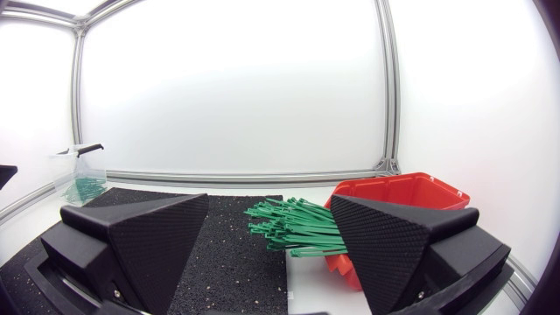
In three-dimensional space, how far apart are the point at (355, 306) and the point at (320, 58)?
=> about 61.8 centimetres
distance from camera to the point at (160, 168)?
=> about 65.7 centimetres
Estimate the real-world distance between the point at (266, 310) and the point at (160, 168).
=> about 63.5 centimetres
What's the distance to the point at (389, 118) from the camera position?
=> about 55.8 centimetres
